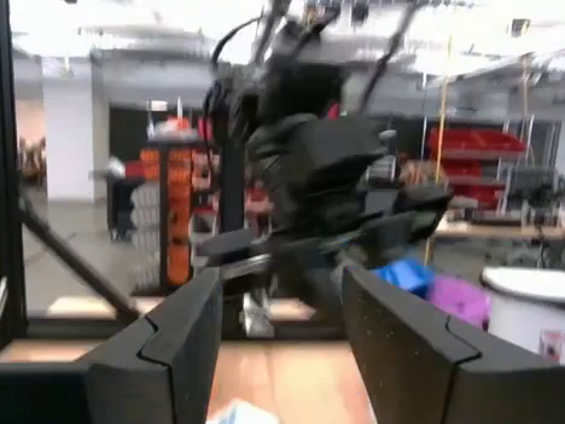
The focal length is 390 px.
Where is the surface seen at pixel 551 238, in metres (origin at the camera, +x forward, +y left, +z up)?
(2.421, -1.552, -0.156)

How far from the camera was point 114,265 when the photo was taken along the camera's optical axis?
9.755 feet

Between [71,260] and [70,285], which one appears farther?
[70,285]

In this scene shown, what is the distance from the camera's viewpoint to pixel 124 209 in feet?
11.618

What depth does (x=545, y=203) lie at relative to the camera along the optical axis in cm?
312.5

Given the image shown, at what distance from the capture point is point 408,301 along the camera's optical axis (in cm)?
8.3

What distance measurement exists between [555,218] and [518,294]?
0.998m

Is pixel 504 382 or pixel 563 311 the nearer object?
pixel 504 382

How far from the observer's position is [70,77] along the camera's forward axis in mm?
4282

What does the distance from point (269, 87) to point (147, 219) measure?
100.32 inches

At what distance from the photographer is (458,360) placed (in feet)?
0.198

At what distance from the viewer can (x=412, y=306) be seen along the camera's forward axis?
81mm

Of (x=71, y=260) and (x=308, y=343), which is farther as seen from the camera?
(x=308, y=343)

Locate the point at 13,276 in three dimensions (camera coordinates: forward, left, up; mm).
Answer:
(585, 433, -103)

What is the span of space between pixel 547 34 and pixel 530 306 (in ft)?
13.481

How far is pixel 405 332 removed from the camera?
0.240 feet

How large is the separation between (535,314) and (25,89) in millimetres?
5111

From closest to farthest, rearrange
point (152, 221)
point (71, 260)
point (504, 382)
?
point (504, 382) → point (71, 260) → point (152, 221)

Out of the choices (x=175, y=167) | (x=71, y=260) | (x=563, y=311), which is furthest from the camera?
(x=175, y=167)

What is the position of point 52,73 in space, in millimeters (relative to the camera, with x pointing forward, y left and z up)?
(4241, 2655, 1603)

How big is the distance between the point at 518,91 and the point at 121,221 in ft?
16.264

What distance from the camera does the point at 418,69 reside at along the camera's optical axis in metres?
4.938

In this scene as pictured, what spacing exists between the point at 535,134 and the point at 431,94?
139.2 centimetres
